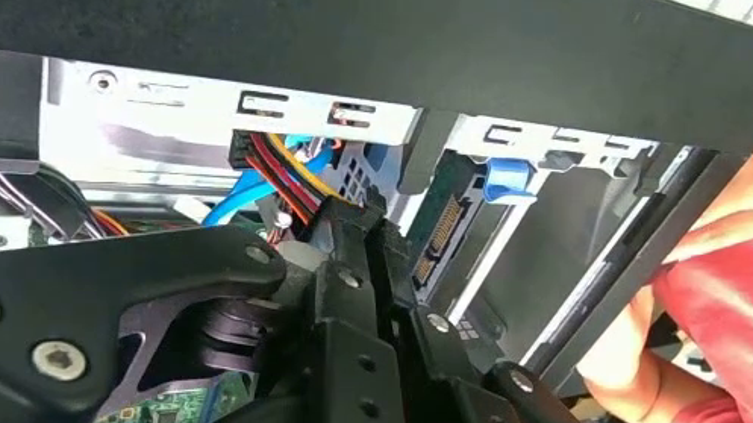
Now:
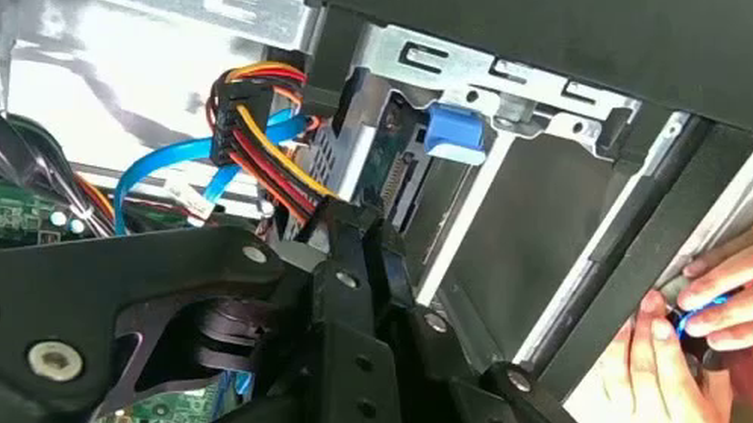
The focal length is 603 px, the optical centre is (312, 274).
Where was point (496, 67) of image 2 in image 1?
[558, 133]
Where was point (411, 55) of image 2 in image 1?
[493, 133]
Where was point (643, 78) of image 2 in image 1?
[672, 128]
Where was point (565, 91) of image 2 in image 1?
[608, 142]
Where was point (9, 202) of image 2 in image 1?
hidden
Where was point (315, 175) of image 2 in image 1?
[348, 198]
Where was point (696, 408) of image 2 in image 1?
[628, 319]
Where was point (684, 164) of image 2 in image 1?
[690, 182]
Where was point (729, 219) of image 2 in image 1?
hidden
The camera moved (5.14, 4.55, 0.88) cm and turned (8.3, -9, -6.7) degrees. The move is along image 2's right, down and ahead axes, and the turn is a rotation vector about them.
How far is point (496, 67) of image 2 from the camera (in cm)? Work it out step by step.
Match in image 1: (558, 133)
Lens distortion: small
Without the rotation = (558, 133) rotated by (-8.3, 9, 6.7) degrees = (681, 252)
Disparity in x = 681 - 496 = 185 px
Pixels from centre = 681 - 312 = 369 px
Depth = (focal length × move right - pixels from centre × move ahead) / disparity = (603 × 5.14 - 369 × 0.88) / 185 = (3099.42 - 324.72) / 185 = 2774.7 / 185 = 15.0 cm
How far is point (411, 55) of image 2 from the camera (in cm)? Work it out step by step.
Match in image 1: (493, 133)
Lens distortion: small
Without the rotation = (493, 133) rotated by (-8.3, 9, 6.7) degrees = (608, 245)
Disparity in x = 608 - 411 = 197 px
Pixels from centre = 608 - 312 = 296 px
Depth = (focal length × move right - pixels from centre × move ahead) / disparity = (603 × 5.14 - 296 × 0.88) / 197 = (3099.42 - 260.48) / 197 = 2838.94 / 197 = 14.4 cm
